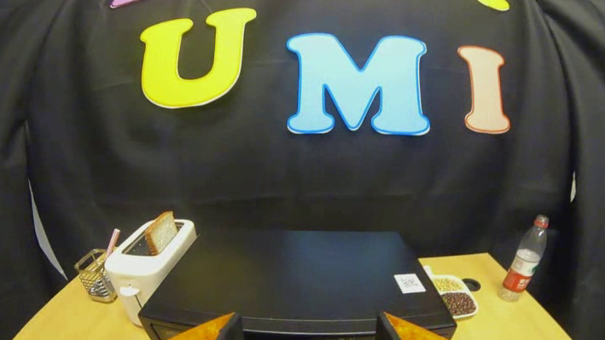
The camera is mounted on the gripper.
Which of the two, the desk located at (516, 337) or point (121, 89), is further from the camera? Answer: Point (121, 89) is the farther one.
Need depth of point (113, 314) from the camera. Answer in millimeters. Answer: Its depth is about 394mm.
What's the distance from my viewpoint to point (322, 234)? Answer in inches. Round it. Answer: I'd say 17in.
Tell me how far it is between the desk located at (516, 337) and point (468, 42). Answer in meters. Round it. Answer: That's roughly 0.86m.
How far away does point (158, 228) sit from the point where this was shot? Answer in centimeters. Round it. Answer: About 43cm from the camera.
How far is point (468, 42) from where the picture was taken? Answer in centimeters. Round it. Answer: Approximately 60cm.
